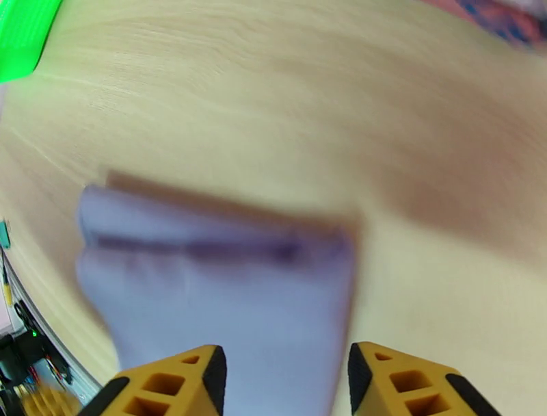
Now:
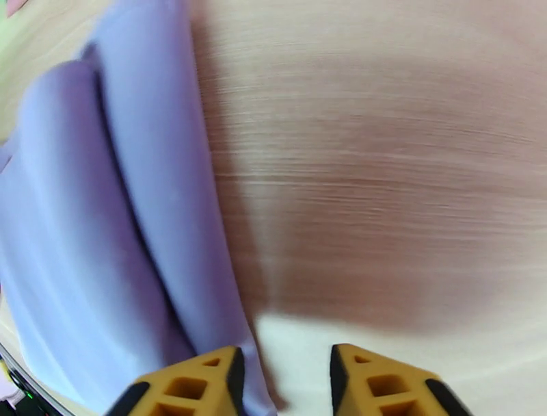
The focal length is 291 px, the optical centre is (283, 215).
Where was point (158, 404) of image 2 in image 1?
on the gripper
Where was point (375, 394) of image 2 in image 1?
on the gripper
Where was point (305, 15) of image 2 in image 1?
[466, 272]
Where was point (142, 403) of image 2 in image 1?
on the gripper
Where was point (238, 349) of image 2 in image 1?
on the gripper
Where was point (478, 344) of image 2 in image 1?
out of view
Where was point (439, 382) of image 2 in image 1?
on the gripper
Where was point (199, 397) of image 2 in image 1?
on the gripper
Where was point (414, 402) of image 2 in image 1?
on the gripper
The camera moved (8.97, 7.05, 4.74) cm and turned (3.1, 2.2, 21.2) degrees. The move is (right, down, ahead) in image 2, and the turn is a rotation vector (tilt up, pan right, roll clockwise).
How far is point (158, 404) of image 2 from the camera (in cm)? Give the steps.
Same point in image 1: it moves with the camera, so can't triangulate
Estimated depth ~ 5.3 cm
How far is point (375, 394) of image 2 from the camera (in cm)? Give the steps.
Same point in image 1: it moves with the camera, so can't triangulate
Estimated depth ~ 7.1 cm
